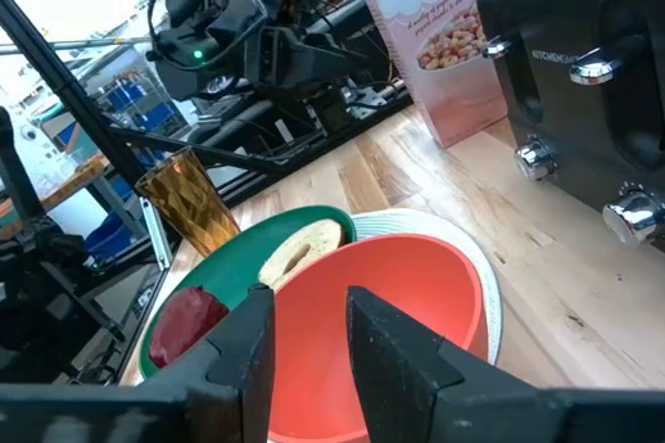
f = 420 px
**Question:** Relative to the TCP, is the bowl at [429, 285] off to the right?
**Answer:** Yes.

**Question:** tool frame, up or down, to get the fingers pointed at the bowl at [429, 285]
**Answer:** Move the gripper down.

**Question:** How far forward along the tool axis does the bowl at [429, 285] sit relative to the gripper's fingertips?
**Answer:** 5.6 in ahead.

